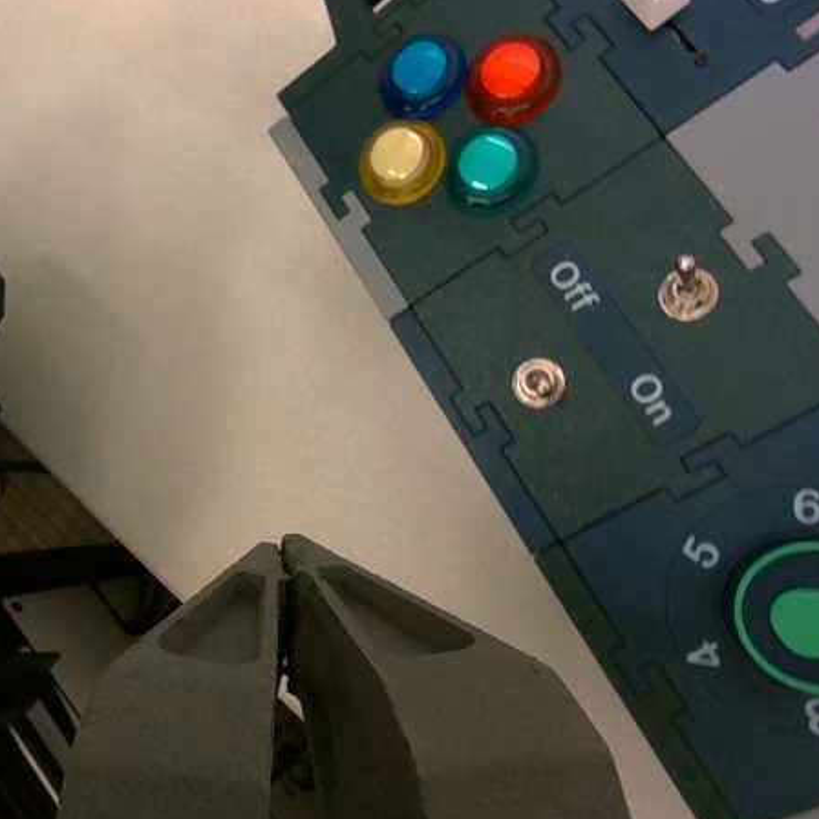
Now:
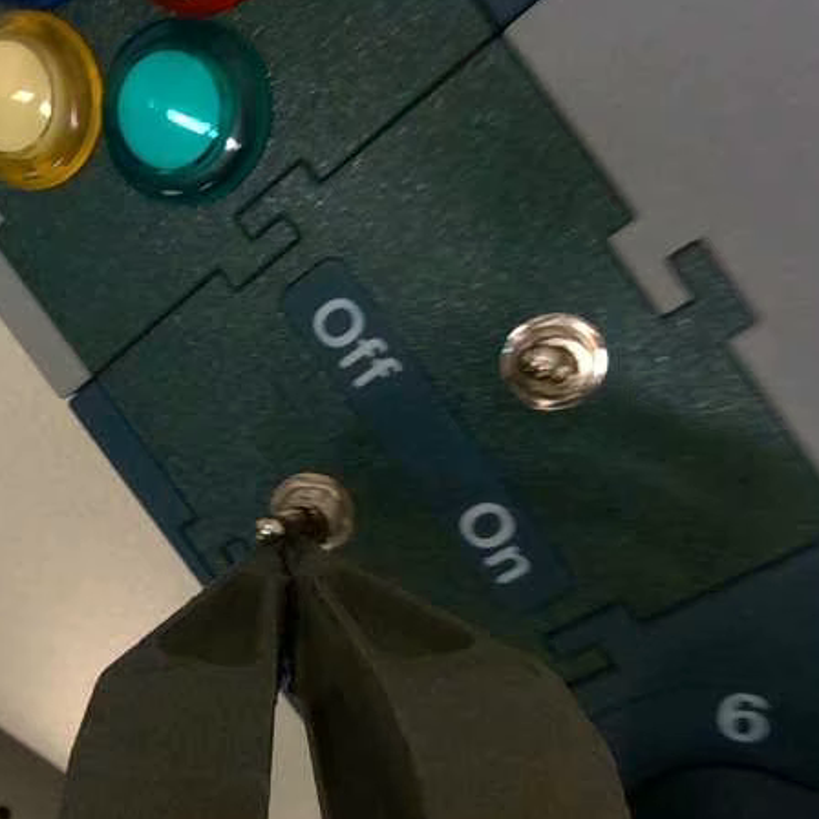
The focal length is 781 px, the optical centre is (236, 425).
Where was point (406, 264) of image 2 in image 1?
[607, 244]
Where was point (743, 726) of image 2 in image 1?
[808, 512]
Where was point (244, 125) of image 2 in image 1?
[524, 174]
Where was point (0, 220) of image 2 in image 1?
[369, 220]
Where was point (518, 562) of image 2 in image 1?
[665, 410]
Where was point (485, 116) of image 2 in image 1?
[655, 173]
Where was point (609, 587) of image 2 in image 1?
[721, 424]
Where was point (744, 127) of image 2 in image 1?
[790, 180]
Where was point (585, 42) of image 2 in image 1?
[708, 141]
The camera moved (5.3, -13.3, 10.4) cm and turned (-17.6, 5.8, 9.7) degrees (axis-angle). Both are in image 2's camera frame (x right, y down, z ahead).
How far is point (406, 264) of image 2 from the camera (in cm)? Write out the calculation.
In image 1: (607, 244)
Lens distortion: small
With the camera's turn undone = (607, 244) rotated by (17.6, -5.8, -9.7) degrees = (499, -85)
Shift in y = -85 − 264 = -349 px
Pixels from centre = -85 − 425 = -510 px
Depth = (focal length × move down − pixels from centre × move ahead) / shift = (781 × (-13.3) − (-510) × 10.4) / (-349) = (-10387.3 − (-5304)) / (-349) = -5083.3 / (-349) = 14.6 cm
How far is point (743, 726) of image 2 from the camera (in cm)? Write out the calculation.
In image 1: (808, 512)
Lens distortion: small
With the camera's turn undone = (808, 512) rotated by (17.6, -5.8, -9.7) degrees = (696, 184)
Shift in y = 184 − 726 = -542 px
Pixels from centre = 184 − 425 = -241 px
Depth = (focal length × move down − pixels from centre × move ahead) / shift = (781 × (-13.3) − (-241) × 10.4) / (-542) = (-10387.3 − (-2506.4)) / (-542) = -7880.9 / (-542) = 14.5 cm
